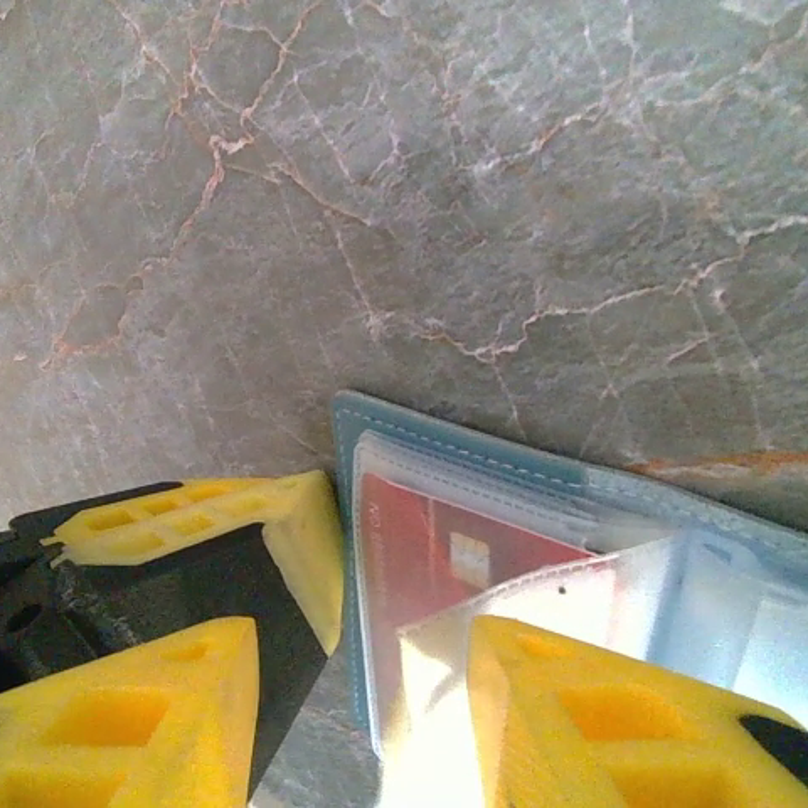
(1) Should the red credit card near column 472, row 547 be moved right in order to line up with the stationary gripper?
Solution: No.
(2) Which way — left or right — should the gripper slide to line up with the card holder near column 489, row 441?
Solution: Right.
